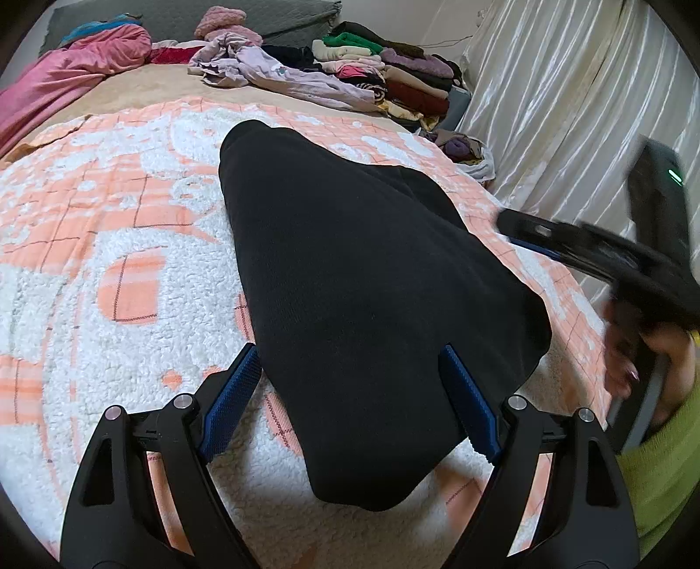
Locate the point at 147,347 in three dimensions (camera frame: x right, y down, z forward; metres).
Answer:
(-0.102, 0.035, 0.104)

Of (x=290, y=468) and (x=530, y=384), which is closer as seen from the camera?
(x=290, y=468)

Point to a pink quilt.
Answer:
(66,83)

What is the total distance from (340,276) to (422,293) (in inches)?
1.56

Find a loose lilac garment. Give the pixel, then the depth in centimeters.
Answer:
(280, 75), 64.1 centimeters

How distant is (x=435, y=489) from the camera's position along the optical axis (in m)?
0.102

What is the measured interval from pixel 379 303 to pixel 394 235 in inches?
1.79

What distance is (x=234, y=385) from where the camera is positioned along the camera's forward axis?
3.29 inches

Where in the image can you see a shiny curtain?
(569, 110)

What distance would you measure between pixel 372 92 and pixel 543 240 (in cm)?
76.6

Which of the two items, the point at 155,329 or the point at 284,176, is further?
the point at 284,176

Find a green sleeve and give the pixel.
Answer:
(665, 460)

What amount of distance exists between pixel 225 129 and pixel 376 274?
1.072ft

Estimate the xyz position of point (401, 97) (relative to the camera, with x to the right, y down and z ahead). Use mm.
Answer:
(332, -1145, 1413)

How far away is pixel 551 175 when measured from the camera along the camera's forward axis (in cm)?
114.6

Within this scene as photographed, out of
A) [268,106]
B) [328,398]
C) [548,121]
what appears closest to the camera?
[328,398]

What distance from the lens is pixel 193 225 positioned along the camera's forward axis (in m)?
0.170

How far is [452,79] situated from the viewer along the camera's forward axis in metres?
1.439

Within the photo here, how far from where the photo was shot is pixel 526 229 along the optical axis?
146 millimetres

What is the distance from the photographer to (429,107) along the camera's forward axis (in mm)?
1484

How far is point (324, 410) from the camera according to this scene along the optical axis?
0.091 m

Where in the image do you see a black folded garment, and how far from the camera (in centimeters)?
(359, 272), 11.8 centimeters
